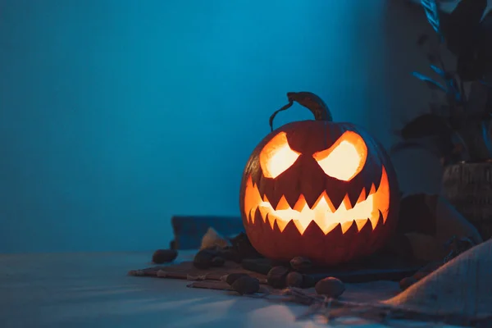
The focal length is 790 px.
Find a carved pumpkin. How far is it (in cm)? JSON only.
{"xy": [319, 193], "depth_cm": 110.8}
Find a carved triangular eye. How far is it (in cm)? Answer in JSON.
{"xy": [343, 157], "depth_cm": 115.1}
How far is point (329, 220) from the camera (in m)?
1.13
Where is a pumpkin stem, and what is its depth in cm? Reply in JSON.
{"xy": [308, 104], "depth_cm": 122.6}
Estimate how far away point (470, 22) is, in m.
1.35
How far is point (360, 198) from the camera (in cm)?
112.1
